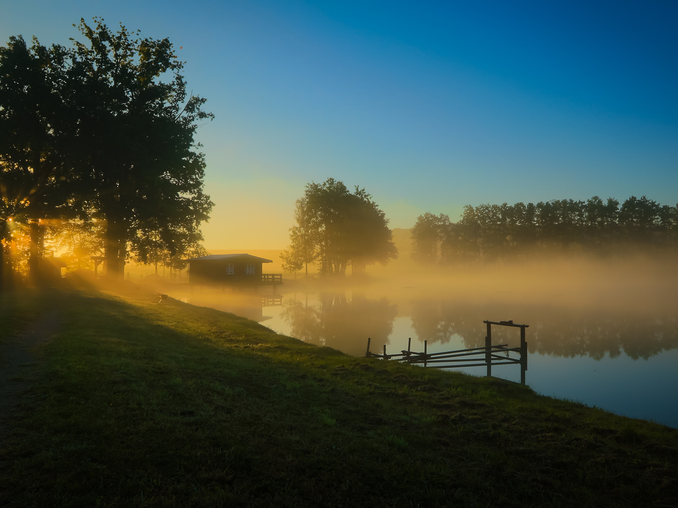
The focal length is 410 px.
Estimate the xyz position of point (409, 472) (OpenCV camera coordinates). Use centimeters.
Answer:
(113, 347, 653)

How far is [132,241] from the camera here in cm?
3996

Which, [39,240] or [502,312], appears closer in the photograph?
[39,240]

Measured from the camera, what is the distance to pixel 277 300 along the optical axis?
173 feet

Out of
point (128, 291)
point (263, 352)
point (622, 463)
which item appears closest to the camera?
point (622, 463)

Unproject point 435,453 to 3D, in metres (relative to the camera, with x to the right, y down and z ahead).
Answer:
(1.78, 3.68, 7.58)

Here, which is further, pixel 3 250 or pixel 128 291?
pixel 128 291

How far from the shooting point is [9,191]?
34.4 m

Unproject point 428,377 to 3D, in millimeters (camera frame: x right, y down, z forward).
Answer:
(3173, 4391, 14612)

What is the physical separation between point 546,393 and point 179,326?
17409 millimetres

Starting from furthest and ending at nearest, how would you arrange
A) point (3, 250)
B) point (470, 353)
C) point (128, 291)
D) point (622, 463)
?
point (128, 291)
point (3, 250)
point (470, 353)
point (622, 463)

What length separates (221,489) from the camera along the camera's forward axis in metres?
5.41

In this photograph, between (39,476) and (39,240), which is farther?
(39,240)

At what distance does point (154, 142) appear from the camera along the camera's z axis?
3532 cm

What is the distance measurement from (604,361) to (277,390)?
72.4 ft

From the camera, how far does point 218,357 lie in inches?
564

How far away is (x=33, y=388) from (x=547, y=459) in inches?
402

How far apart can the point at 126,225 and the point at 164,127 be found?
31.0 ft

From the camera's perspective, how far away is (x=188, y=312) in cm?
2660

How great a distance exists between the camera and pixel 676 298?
57609 millimetres

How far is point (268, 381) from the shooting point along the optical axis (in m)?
11.8

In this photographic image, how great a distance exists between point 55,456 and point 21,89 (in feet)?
125

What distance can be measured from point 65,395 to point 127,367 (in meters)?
2.68
